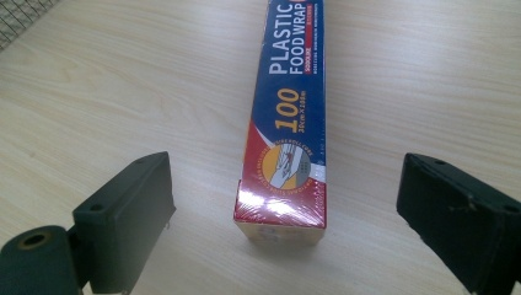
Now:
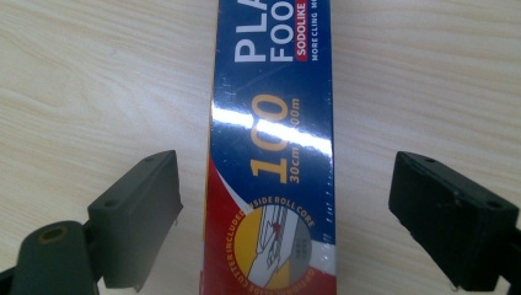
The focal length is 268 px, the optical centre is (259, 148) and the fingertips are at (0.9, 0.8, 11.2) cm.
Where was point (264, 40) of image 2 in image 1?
[286, 63]
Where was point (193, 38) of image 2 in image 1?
[239, 77]
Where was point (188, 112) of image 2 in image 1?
[231, 119]
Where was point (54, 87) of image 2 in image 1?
[143, 102]
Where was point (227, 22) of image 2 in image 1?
[266, 55]
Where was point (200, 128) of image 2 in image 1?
[238, 128]
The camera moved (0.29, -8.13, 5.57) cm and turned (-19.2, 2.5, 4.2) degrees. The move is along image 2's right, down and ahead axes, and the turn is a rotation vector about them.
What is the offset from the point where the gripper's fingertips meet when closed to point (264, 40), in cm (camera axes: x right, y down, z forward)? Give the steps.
Same point in image 1: (286, 63)
Lens distortion: small
Without the rotation = (286, 63) rotated by (19.2, -2.5, -4.2) degrees = (267, -54)
Shift in y = -54 - 40 = -94 px
Pixels from centre = -54 - 148 = -202 px
Depth = (focal length * move down - pixels from centre * move ahead) / shift = (268 * (-8.13) - (-202) * 5.57) / (-94) = (-2178.84 - (-1125.14)) / (-94) = -1053.7 / (-94) = 11.2 cm
Right of the camera = (x - centre x) * depth / focal length = (264 - 259) * 11.2 / 268 = 0.2 cm
Down from the camera = (y - centre y) * depth / focal length = (40 - 148) * 11.2 / 268 = -4.5 cm
Offset = (right, down, depth) - fingertips = (0.2, -4.5, 11.2) - (0.9, 0.8, 11.2) = (-0.7, -5.3, 0.0) cm
Between the fingers? no
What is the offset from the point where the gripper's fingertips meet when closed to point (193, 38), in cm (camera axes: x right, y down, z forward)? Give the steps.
Same point in image 1: (239, 77)
Lens distortion: small
Without the rotation = (239, 77) rotated by (19.2, -2.5, -4.2) degrees = (213, -31)
Shift in y = -31 - 38 = -69 px
Pixels from centre = -31 - 148 = -179 px
Depth = (focal length * move down - pixels from centre * move ahead) / shift = (268 * (-8.13) - (-179) * 5.57) / (-69) = (-2178.84 - (-997.03)) / (-69) = -1181.81 / (-69) = 17.1 cm
Right of the camera = (x - centre x) * depth / focal length = (193 - 259) * 17.1 / 268 = -4.2 cm
Down from the camera = (y - centre y) * depth / focal length = (38 - 148) * 17.1 / 268 = -7.0 cm
Offset = (right, down, depth) - fingertips = (-4.2, -7.0, 17.1) - (0.9, 0.8, 11.2) = (-5.1, -7.8, 5.9) cm
Between the fingers? no
